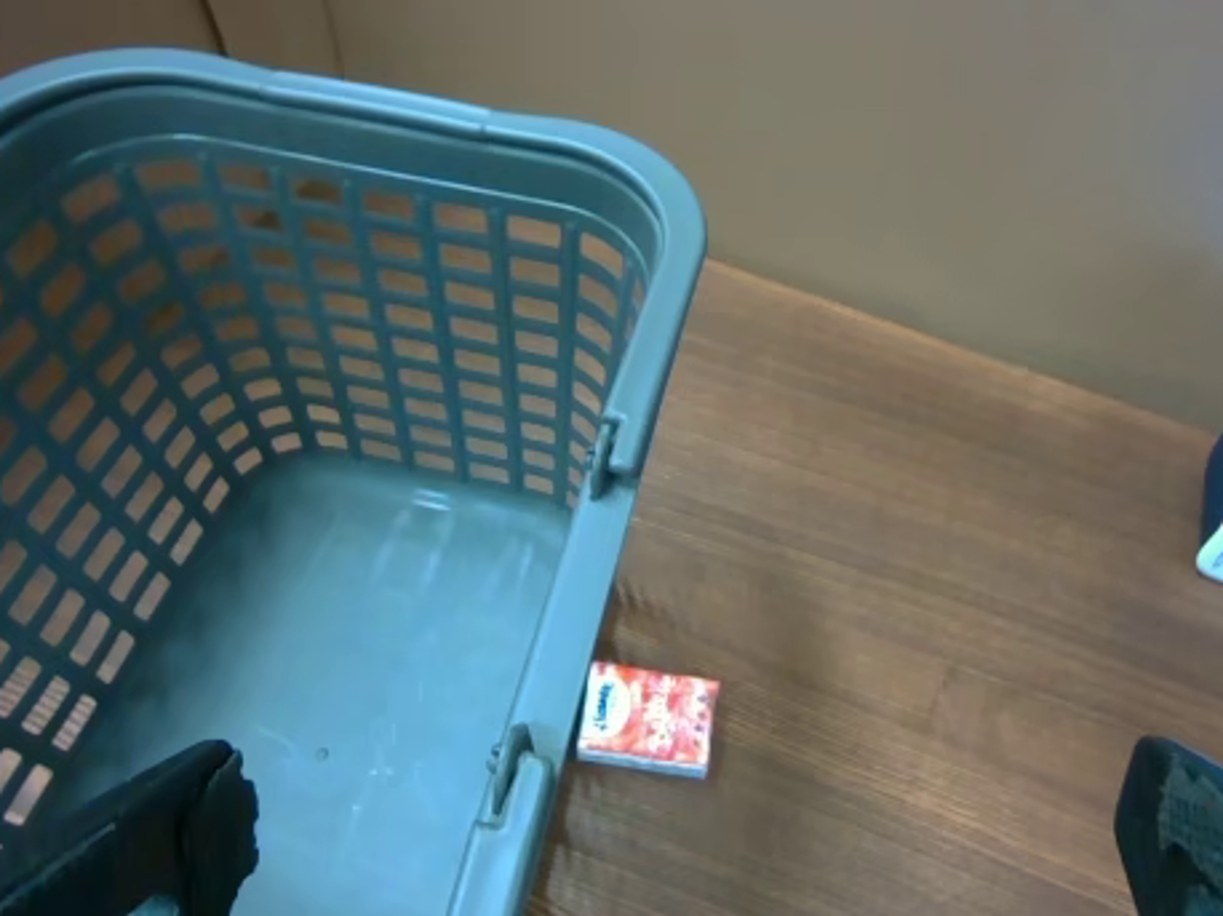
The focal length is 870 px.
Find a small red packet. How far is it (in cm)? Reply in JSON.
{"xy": [647, 717], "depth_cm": 47.9}
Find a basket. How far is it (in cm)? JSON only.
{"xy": [255, 308], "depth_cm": 45.7}
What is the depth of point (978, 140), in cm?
59.3
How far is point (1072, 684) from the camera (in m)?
0.542
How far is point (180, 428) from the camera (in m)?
0.479
